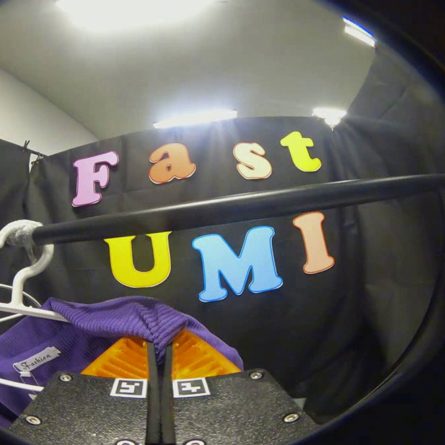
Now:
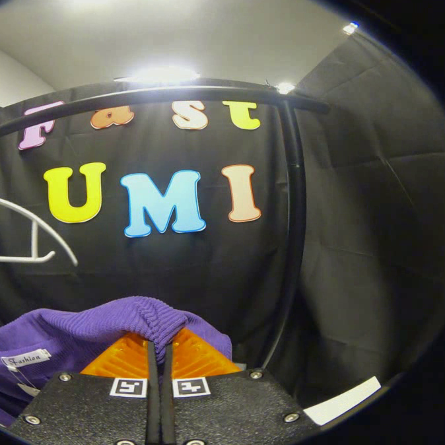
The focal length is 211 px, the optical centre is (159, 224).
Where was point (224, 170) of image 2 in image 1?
[296, 221]
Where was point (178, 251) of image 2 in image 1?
[254, 310]
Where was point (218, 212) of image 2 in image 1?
[293, 265]
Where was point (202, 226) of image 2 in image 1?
[279, 283]
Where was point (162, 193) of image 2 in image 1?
[237, 253]
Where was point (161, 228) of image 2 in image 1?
[238, 290]
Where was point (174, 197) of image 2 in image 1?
[250, 256]
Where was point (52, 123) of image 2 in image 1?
[107, 178]
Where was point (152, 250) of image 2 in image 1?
[227, 312]
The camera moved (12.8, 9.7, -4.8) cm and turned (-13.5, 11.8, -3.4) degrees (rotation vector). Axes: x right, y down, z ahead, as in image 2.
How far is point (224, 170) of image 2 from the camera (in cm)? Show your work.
Same point in image 1: (296, 221)
Lens distortion: too large to triangulate
Depth ~ 91.4 cm
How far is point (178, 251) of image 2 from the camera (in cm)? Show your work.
Same point in image 1: (254, 310)
Lens distortion: too large to triangulate
Depth ~ 93.2 cm
